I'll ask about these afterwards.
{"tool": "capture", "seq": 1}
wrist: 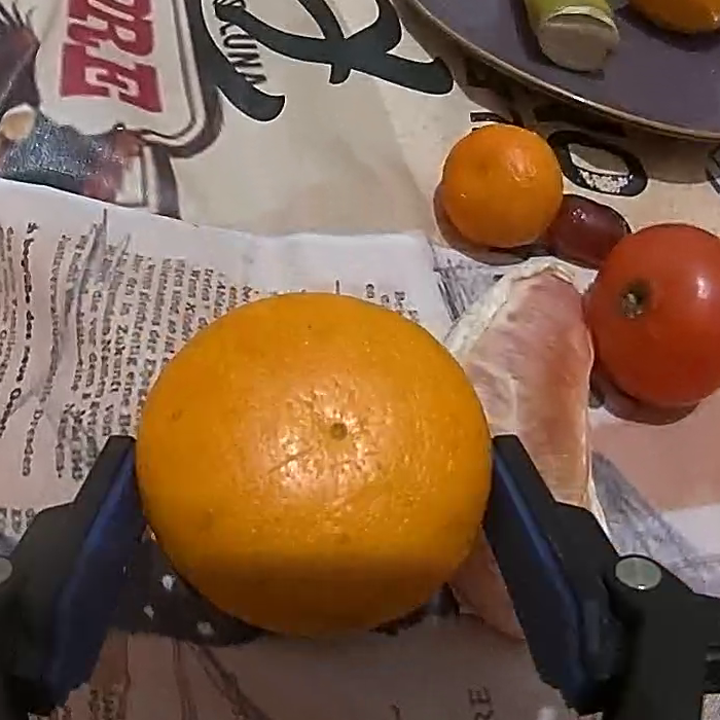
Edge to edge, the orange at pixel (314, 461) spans 59 mm.
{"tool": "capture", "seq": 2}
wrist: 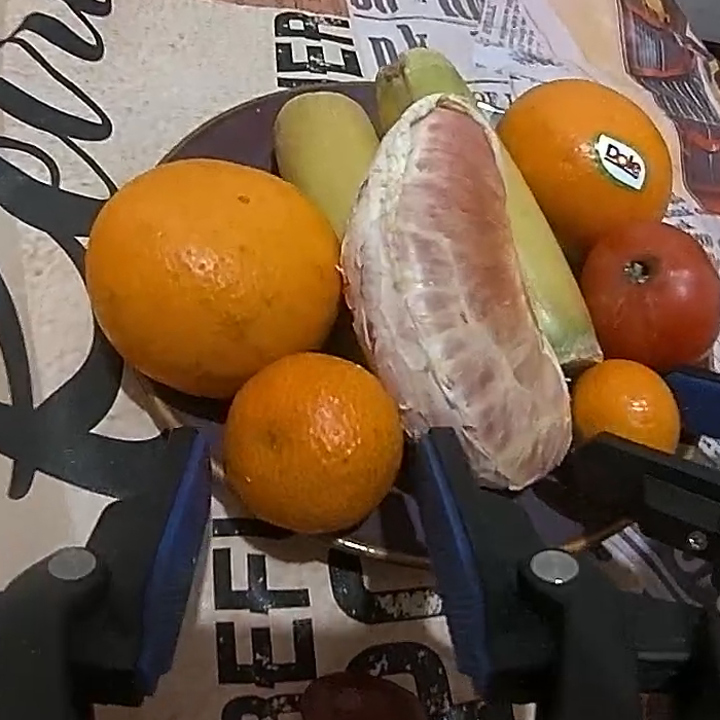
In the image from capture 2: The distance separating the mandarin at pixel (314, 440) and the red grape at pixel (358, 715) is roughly 65 mm.
